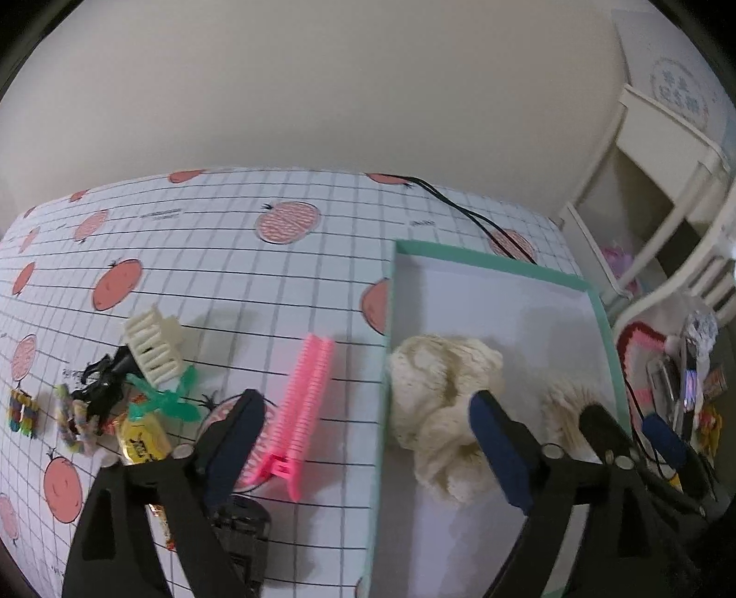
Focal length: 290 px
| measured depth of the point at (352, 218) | 29.1 centimetres |
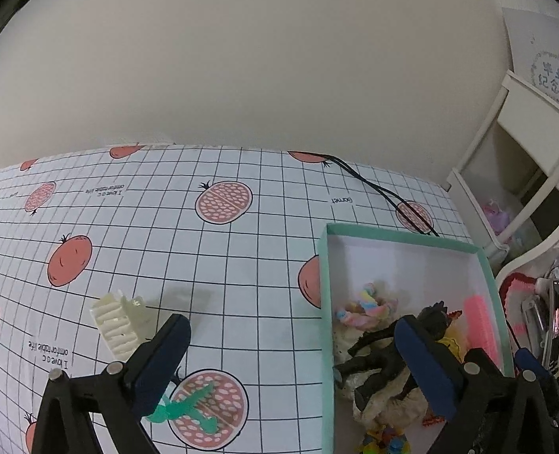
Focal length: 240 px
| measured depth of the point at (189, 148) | 32.6 centimetres |
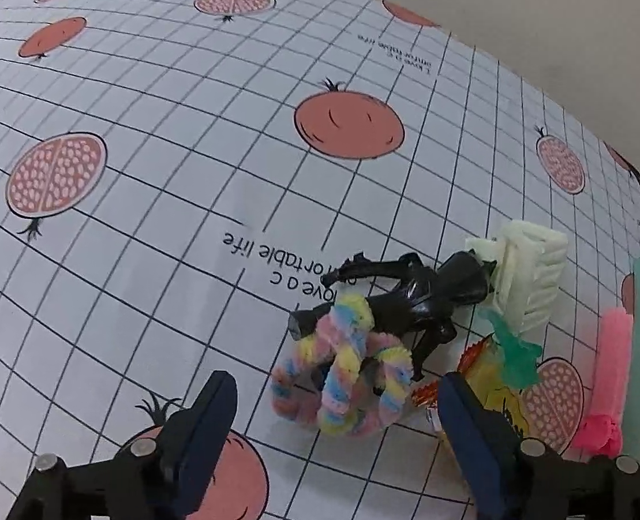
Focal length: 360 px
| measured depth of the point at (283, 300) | 15.7 centimetres |
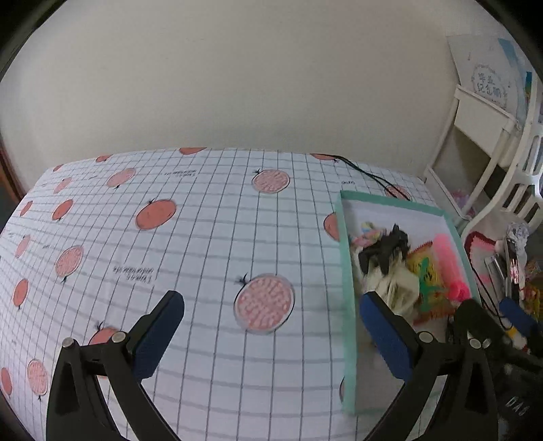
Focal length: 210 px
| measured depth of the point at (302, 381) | 16.4 centimetres |
